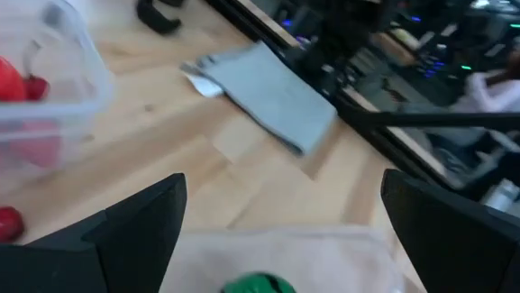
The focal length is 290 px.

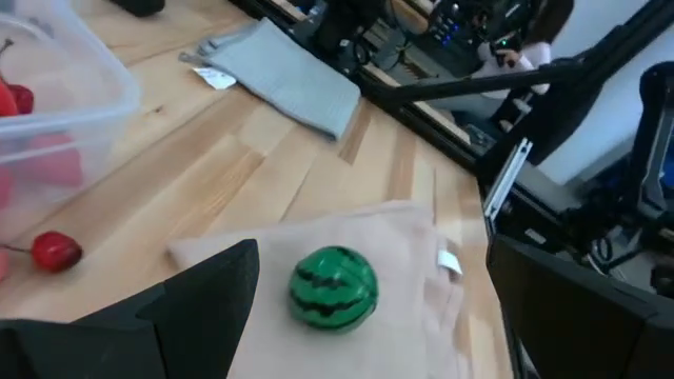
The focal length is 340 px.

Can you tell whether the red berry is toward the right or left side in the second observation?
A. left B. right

A.

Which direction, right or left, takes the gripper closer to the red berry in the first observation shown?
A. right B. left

B.

